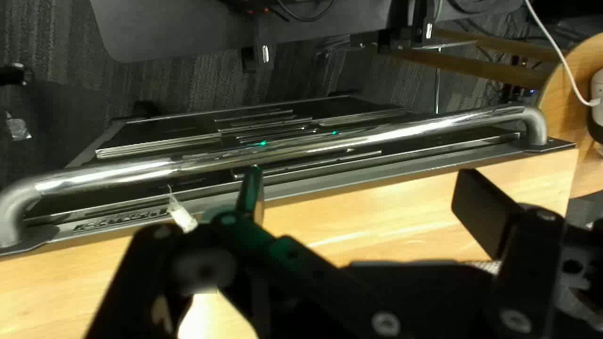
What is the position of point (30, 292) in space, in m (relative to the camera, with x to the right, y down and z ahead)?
(-0.254, 0.114, 0.323)

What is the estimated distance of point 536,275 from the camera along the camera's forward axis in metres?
0.082

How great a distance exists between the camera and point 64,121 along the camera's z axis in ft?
3.438

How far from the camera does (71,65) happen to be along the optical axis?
1013mm

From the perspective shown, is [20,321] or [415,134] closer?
[20,321]

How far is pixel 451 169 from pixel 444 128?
59mm

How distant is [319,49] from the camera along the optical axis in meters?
1.191

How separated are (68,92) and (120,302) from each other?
3.880ft

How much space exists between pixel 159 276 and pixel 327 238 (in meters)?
0.333

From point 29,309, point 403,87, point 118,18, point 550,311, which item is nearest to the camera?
point 550,311

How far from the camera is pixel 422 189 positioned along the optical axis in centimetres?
42.7

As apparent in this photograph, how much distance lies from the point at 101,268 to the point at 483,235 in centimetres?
33.7

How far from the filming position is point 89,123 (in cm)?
106.6

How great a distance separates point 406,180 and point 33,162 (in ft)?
3.748

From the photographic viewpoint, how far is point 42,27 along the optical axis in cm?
96.9

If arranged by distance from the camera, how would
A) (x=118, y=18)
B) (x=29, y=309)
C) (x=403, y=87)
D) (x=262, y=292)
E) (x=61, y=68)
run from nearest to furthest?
(x=262, y=292)
(x=29, y=309)
(x=118, y=18)
(x=61, y=68)
(x=403, y=87)

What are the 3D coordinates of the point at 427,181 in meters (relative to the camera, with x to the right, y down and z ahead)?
(0.153, 0.013, 0.424)

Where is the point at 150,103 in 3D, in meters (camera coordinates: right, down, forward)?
(-0.472, -0.209, 1.075)

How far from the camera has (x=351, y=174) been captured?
424 millimetres

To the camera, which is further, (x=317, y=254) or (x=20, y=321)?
(x=20, y=321)

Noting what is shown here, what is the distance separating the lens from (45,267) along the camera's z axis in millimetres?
321
